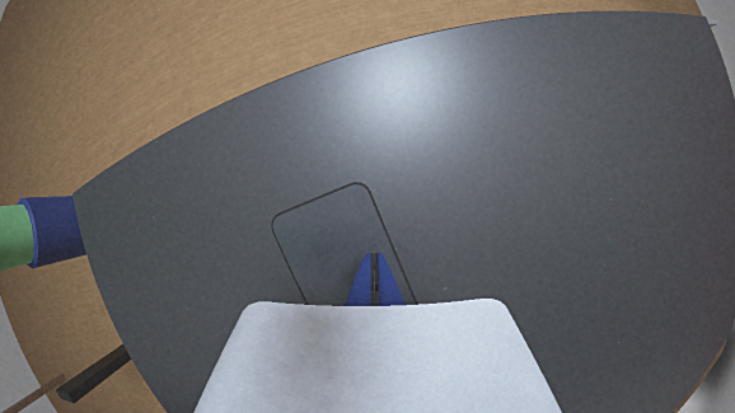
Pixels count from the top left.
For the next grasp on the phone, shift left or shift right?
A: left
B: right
A

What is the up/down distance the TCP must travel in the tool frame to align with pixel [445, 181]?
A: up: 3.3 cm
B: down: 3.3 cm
A

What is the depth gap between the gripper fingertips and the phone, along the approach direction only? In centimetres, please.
1.6 cm

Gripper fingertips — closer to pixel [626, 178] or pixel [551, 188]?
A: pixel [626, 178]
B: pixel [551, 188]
B

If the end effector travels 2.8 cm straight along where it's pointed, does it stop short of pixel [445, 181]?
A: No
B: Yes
B

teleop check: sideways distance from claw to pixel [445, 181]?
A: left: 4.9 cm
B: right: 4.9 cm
B

